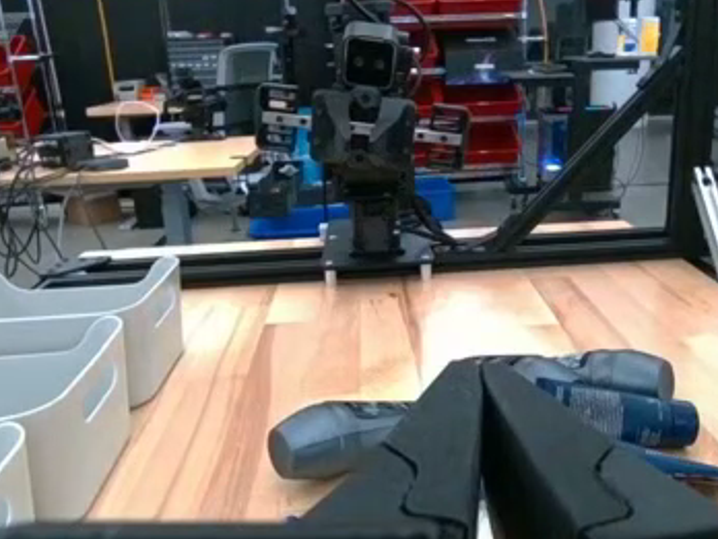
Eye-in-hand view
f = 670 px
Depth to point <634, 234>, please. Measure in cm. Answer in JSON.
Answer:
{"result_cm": 79.0}
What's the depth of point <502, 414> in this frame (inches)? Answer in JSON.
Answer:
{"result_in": 3.3}
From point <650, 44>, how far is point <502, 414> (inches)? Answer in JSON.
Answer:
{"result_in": 147.6}
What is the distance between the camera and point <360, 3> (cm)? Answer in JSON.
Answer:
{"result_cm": 62.2}
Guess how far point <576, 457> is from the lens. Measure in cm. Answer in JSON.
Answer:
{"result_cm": 6.9}
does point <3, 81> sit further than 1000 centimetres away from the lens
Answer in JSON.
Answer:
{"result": false}
